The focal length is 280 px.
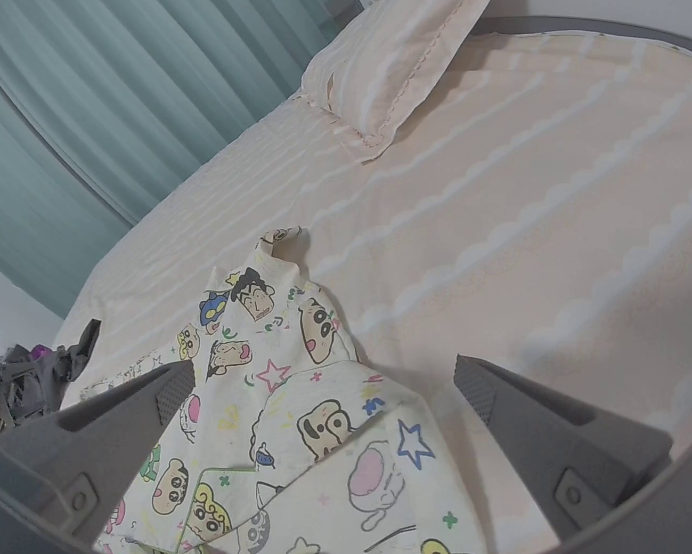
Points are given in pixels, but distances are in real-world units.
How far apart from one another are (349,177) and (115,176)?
166.4cm

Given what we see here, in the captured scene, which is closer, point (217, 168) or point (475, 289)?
point (475, 289)

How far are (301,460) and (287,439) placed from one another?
0.016 meters

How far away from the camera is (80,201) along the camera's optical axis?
1.224 metres

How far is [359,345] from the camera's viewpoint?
203 mm

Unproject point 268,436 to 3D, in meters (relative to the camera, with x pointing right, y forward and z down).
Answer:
(-0.050, 0.175, 0.111)

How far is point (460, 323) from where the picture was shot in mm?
176

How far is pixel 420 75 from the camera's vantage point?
0.317 metres

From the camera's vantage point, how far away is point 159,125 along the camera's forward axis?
1112 mm

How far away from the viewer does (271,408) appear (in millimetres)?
191

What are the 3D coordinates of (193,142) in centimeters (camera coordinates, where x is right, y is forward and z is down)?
(-82.7, 123.4, -70.9)

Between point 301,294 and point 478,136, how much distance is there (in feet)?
0.813

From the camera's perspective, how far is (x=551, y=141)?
7.93 inches

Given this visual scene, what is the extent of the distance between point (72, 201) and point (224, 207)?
1.645 metres

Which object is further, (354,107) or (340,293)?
(354,107)

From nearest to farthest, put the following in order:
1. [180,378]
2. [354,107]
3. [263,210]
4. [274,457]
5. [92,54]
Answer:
[180,378]
[274,457]
[354,107]
[263,210]
[92,54]

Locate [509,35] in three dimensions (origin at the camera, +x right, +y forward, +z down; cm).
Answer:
(29.8, 32.3, -39.3)

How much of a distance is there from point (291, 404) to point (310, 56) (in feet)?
5.181

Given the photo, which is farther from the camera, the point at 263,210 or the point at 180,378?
the point at 263,210

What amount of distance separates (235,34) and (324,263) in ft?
4.612

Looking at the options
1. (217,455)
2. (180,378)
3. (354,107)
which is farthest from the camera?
(354,107)

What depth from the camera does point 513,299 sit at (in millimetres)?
164

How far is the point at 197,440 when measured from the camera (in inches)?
8.27
